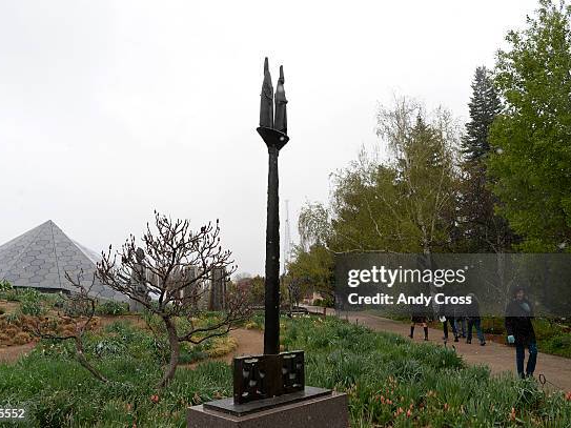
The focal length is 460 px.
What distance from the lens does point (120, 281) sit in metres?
7.89

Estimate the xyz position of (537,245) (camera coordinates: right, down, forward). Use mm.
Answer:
(6825, 853, 12626)

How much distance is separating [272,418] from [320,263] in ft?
84.6

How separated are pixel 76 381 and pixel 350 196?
21012 millimetres

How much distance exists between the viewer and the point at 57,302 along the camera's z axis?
1802 cm

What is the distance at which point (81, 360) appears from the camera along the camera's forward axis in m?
6.74

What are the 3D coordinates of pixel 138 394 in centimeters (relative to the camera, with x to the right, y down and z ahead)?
(-193, 237, 603)

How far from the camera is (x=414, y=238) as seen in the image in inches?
877

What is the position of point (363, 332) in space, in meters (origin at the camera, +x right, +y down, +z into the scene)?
(2.48, 3.78, 14.76)

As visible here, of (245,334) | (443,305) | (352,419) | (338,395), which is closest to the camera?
(338,395)

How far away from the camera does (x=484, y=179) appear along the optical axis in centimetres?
2630

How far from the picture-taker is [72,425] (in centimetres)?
476

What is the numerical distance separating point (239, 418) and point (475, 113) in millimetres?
36919

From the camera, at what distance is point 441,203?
23.1 metres

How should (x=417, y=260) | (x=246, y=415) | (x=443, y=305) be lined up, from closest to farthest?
1. (x=246, y=415)
2. (x=443, y=305)
3. (x=417, y=260)

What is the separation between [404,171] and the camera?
79.0ft

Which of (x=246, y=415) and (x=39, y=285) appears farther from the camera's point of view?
(x=39, y=285)

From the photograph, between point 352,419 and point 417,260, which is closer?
point 352,419

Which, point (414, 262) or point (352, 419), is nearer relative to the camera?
point (352, 419)

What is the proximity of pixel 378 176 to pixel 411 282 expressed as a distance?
272 inches

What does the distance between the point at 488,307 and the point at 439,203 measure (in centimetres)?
582

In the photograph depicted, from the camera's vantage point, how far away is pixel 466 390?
5884 millimetres

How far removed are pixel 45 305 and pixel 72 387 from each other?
1182cm
